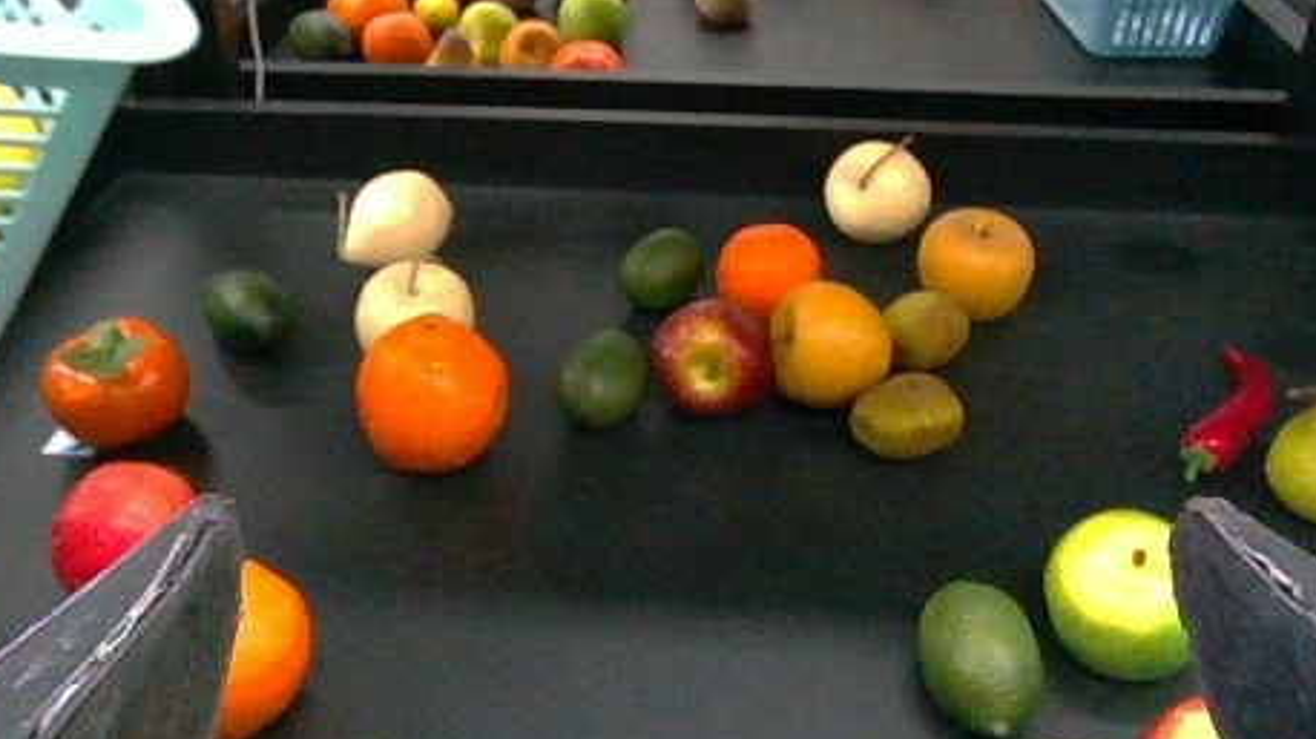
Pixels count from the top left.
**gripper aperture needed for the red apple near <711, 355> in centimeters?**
8.0cm

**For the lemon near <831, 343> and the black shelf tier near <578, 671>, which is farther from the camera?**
the lemon

